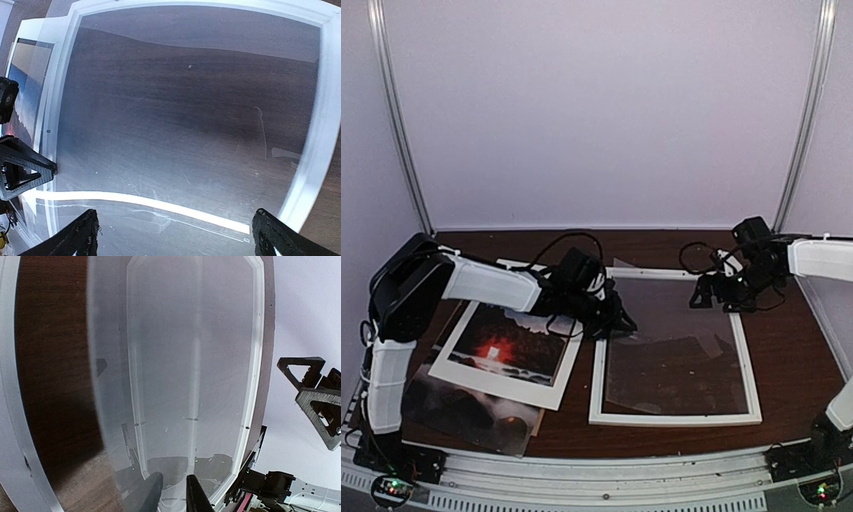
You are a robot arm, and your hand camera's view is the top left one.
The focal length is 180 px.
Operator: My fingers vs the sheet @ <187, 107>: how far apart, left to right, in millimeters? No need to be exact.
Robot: 10 millimeters to the right
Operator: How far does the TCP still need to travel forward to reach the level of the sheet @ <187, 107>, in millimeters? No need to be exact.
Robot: 89 millimeters
